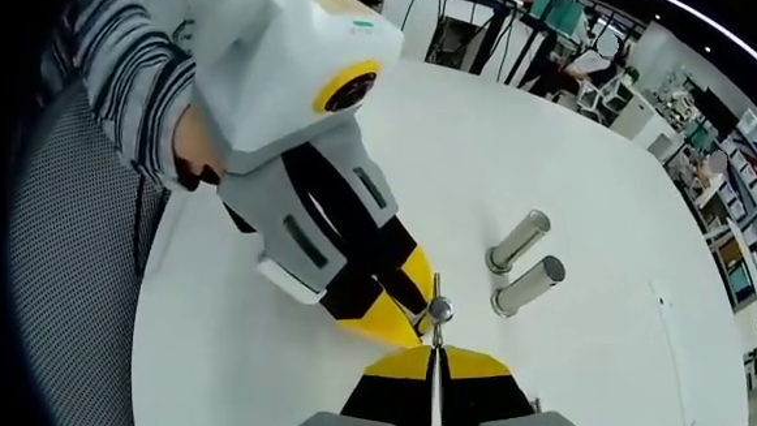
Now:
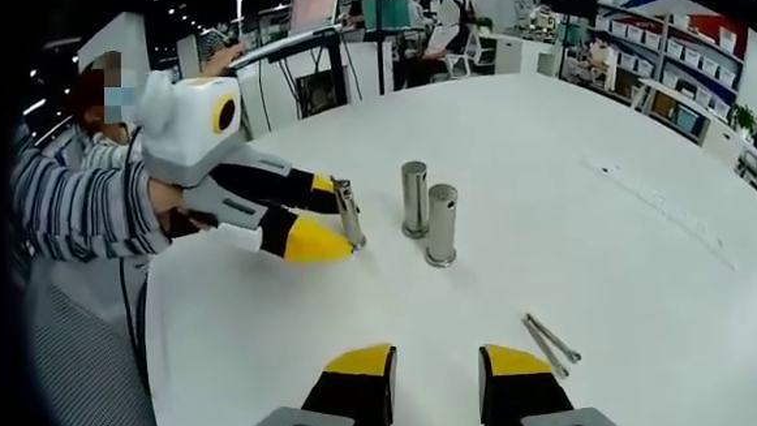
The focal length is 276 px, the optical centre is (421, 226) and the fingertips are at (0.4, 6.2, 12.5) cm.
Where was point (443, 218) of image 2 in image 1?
[536, 287]
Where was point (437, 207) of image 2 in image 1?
[540, 279]
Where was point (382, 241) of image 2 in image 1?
[458, 254]
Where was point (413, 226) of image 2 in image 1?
[499, 260]
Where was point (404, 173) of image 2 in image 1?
[527, 221]
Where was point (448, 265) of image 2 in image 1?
[506, 317]
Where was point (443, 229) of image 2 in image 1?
[527, 293]
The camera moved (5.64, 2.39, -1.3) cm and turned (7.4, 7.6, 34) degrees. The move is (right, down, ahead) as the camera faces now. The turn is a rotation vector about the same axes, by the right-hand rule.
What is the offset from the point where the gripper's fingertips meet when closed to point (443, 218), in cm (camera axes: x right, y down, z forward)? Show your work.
Same point in image 1: (536, 287)
Lens distortion: too large to triangulate
Estimated depth ≈ 18.9 cm
Right of the camera = (x - centre x) × depth / focal length = (443 - 421) × 18.9 / 276 = 1.5 cm
Down from the camera = (y - centre y) × depth / focal length = (218 - 226) × 18.9 / 276 = -0.5 cm
From the fingertips = (right, down, depth) - fingertips = (1.5, -0.5, 18.9) - (0.4, 6.2, 12.5) = (1.1, -6.7, 6.4) cm
Is that point where the fingertips would close? no
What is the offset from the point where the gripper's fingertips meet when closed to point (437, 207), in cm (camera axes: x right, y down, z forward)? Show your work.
Same point in image 1: (540, 279)
Lens distortion: too large to triangulate
Estimated depth ≈ 18.6 cm
Right of the camera = (x - centre x) × depth / focal length = (437 - 421) × 18.6 / 276 = 1.1 cm
Down from the camera = (y - centre y) × depth / focal length = (207 - 226) × 18.6 / 276 = -1.3 cm
From the fingertips = (right, down, depth) - fingertips = (1.1, -1.3, 18.6) - (0.4, 6.2, 12.5) = (0.7, -7.5, 6.1) cm
Is that point where the fingertips would close? no
